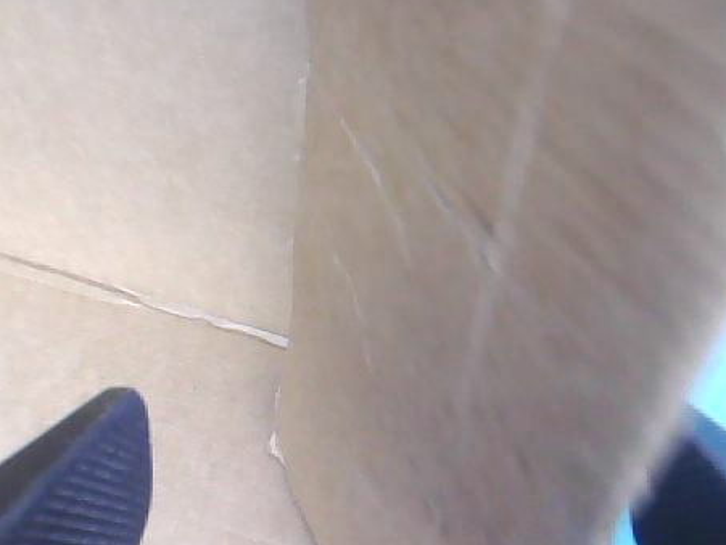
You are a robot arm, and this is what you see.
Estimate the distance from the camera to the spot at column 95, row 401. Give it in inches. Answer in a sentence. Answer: The spot at column 95, row 401 sits about 4.5 in away.
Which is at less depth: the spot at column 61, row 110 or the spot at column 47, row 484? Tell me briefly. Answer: Going with the spot at column 47, row 484.
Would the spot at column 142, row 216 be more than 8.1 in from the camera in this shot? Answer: Yep
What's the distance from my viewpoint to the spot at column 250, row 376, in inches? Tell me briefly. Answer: Depth: 10.5 in.
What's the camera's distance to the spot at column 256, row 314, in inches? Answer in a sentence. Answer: Its depth is about 10.3 in.
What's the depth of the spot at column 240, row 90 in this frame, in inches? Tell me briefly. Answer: 9.8 in, roughly.
